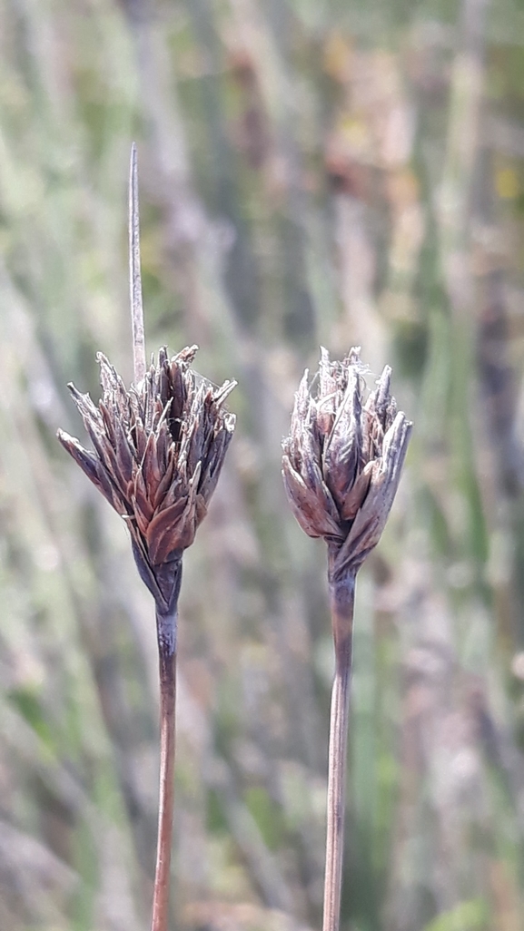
Query: Distance of the thin plant stem at x=136, y=275 from the lens?
Result: 9 cm.
Query: What's the distance from my viewpoint to the spot at x=143, y=475?
Result: 9 cm.
Query: please estimate depth for the spot at x=300, y=478
Result: 10 cm.
Query: Find the depth of the spot at x=315, y=505.
Result: 10 cm.
